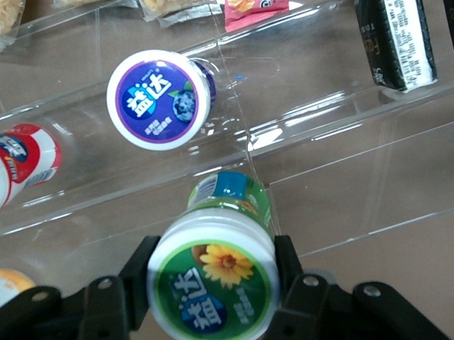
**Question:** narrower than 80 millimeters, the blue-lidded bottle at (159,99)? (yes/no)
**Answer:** Yes.

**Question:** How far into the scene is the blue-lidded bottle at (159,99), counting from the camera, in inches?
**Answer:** 6.9 inches.

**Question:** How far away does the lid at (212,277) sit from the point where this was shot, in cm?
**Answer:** 12.5 centimeters.

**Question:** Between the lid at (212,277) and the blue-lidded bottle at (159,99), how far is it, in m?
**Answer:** 0.095 meters.

